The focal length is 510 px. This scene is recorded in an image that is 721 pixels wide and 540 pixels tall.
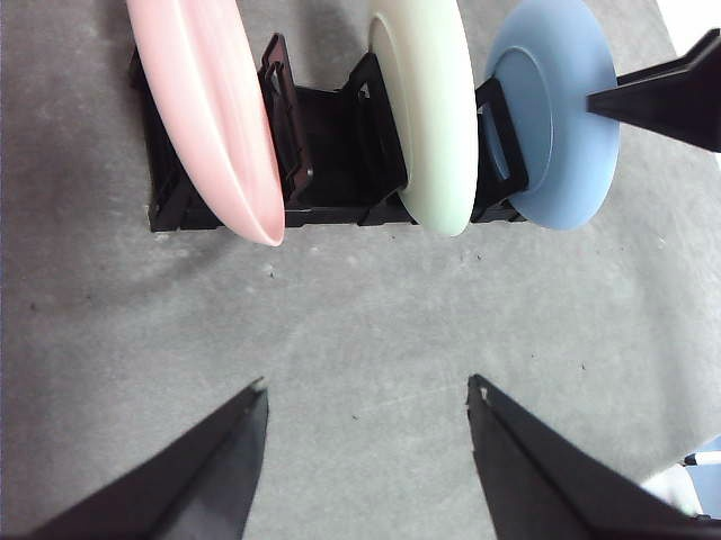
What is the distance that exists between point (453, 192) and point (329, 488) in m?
0.216

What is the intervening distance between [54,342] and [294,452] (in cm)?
16.1

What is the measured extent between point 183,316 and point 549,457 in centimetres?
29.0

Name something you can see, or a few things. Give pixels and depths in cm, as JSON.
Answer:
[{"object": "rack", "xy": [332, 147], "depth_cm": 41.8}]

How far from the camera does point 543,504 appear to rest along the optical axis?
0.080 metres

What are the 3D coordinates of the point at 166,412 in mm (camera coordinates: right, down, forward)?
(-123, 86, 311)

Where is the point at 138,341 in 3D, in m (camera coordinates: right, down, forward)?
(-0.141, 0.043, 0.314)

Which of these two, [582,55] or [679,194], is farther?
[679,194]

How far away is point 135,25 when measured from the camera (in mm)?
202

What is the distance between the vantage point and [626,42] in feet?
2.634

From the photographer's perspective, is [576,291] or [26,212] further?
[576,291]

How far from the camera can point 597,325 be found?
0.560 metres

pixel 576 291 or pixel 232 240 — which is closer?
pixel 232 240

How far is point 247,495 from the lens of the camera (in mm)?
107

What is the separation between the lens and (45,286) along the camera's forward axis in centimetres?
29.7

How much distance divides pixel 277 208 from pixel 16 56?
0.205m

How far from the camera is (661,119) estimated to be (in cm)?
30.6

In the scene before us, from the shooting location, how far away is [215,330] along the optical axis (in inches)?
13.43
